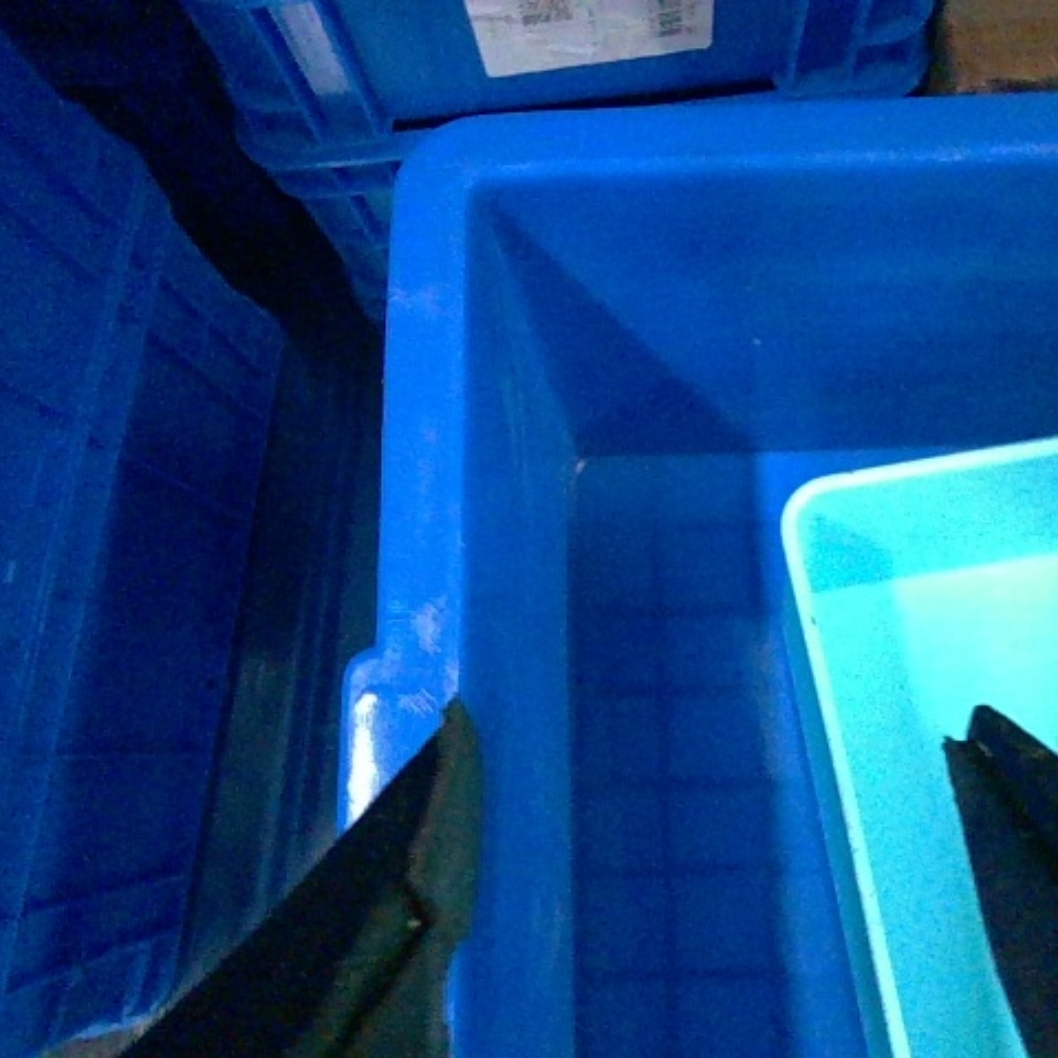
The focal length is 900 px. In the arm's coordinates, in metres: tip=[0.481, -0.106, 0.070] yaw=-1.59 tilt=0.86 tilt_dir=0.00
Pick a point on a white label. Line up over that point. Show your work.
White label: pixel (598, 42)
Where the gripper would land: (692, 818)
Error right in the image ≈ -0.025 m
Error up in the image ≈ 0.281 m
Image right, in the arm's axes = (cos(yaw), sin(yaw)) = (cos(-1.59), sin(-1.59)) = (-0.019, -1.000)
Image up, in the arm's axes = (-sin(yaw), cos(yaw)) = (1.000, -0.019)
Move = error right * image right + error up * image up = -0.025 * (-0.019, -1.000) + 0.281 * (1.000, -0.019) = (0.281, 0.020) m
New position = tip + move = (0.481, -0.106) + (0.281, 0.020) = (0.762, -0.086) m
Length of the move = sqrt(0.281^2 + 0.020^2) = 0.282 m
Lined up before moving (within 0.02 m)? 0.282 >= 0.02, so no
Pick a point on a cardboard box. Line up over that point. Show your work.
Cardboard box: pixel (999, 45)
Where the gripper would land: (692, 818)
Error right in the image ≈ 0.144 m
Error up in the image ≈ 0.314 m
Image right, in the arm's axes = (cos(yaw), sin(yaw)) = (cos(-1.59), sin(-1.59)) = (-0.019, -1.000)
Image up, in the arm's axes = (-sin(yaw), cos(yaw)) = (1.000, -0.019)
Move = error right * image right + error up * image up = 0.144 * (-0.019, -1.000) + 0.314 * (1.000, -0.019) = (0.311, -0.150) m
New position = tip + move = (0.481, -0.106) + (0.311, -0.150) = (0.792, -0.256) m
Length of the move = sqrt(0.311^2 + (-0.150)^2) = 0.345 m
Lined up before moving (within 0.02 m)? 0.345 >= 0.02, so no
